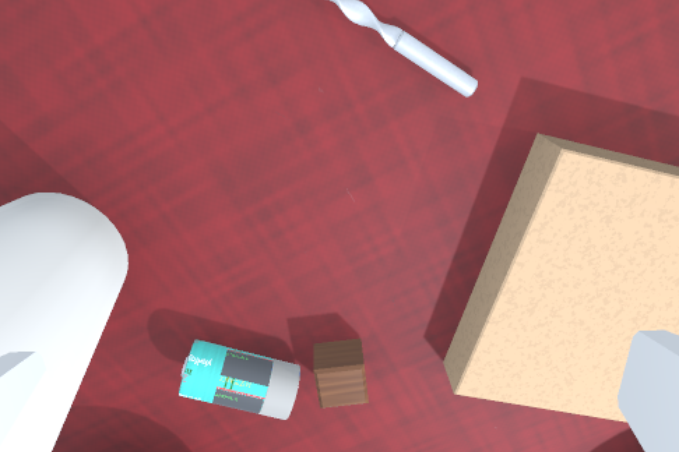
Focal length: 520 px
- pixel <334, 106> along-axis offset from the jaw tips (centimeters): 12.6
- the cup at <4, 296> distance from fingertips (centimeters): 10.0
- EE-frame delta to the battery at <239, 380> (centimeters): left: 4.1, down: 8.0 and forward: 10.9
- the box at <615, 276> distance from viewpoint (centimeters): 20.4
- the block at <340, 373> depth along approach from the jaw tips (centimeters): 11.0
